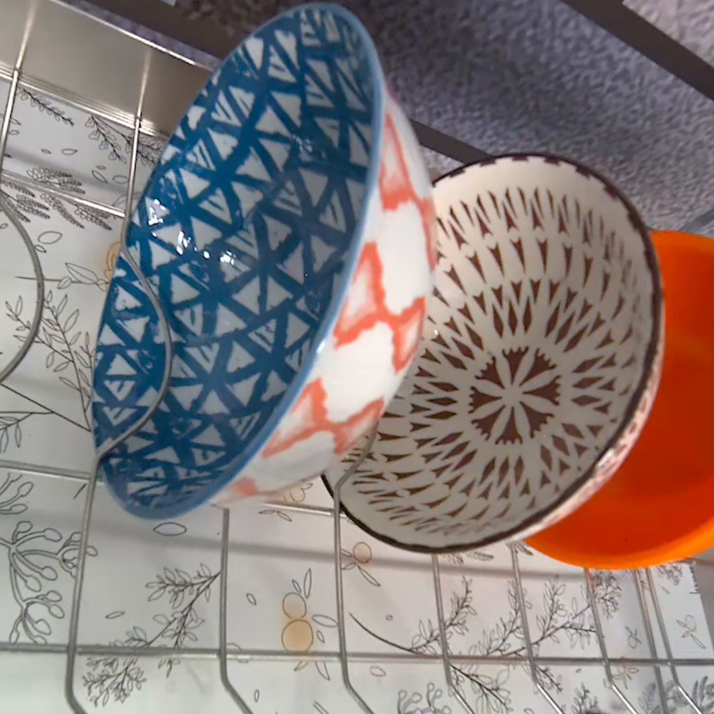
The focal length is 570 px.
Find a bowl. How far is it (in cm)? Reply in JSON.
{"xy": [279, 226], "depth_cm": 18.6}
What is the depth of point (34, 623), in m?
0.174
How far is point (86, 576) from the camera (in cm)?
18.6
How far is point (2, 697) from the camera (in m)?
0.164
